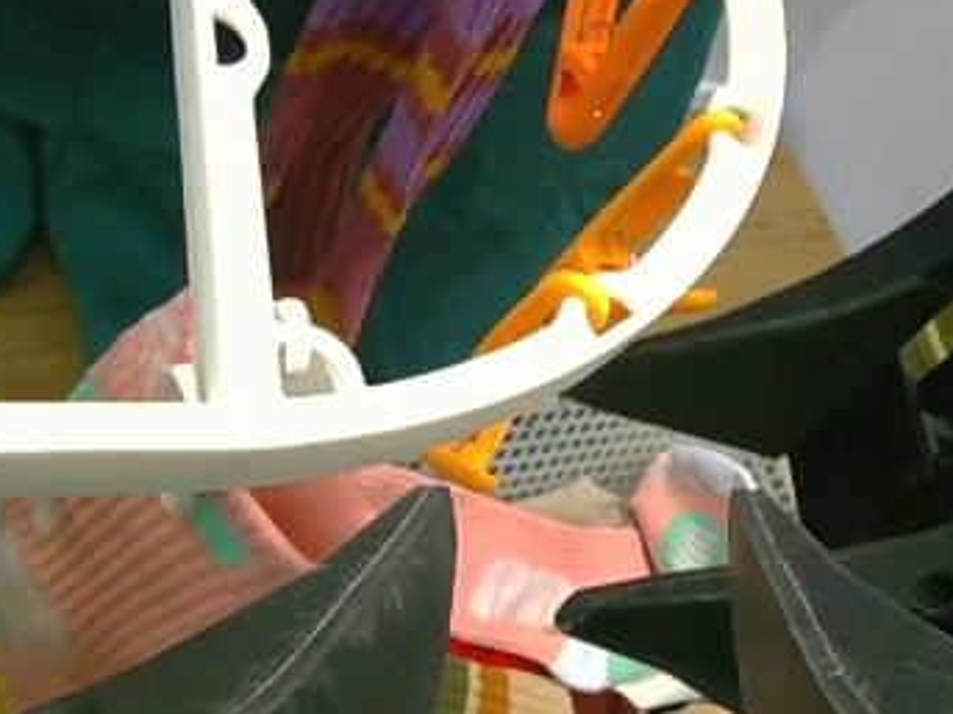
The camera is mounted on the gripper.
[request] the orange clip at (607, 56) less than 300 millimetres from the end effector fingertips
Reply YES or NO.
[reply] YES
